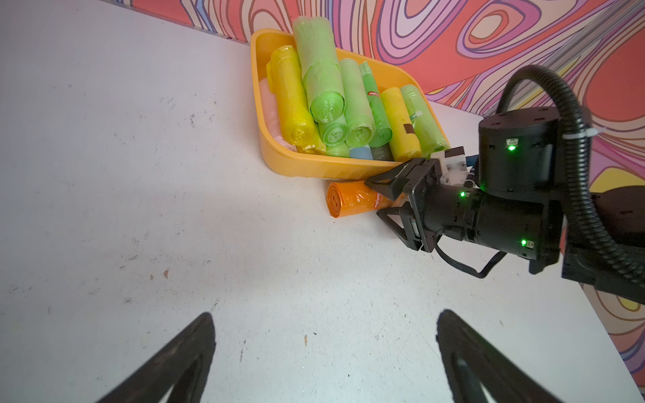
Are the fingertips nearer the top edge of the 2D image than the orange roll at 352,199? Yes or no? no
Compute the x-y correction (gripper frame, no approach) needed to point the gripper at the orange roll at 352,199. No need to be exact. right 41 mm and down 54 mm
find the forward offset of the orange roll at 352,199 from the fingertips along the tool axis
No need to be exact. about 215 mm
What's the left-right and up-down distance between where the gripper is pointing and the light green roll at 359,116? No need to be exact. right 51 mm and up 40 mm
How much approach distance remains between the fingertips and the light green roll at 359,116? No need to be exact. about 273 mm
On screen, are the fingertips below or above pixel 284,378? above
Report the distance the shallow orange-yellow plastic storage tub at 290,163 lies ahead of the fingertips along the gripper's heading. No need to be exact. about 210 mm
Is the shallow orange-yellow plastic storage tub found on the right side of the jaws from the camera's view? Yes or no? no
